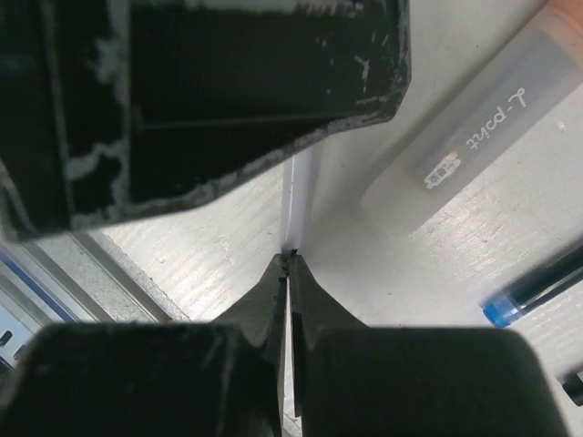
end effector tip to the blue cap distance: 0.08 m
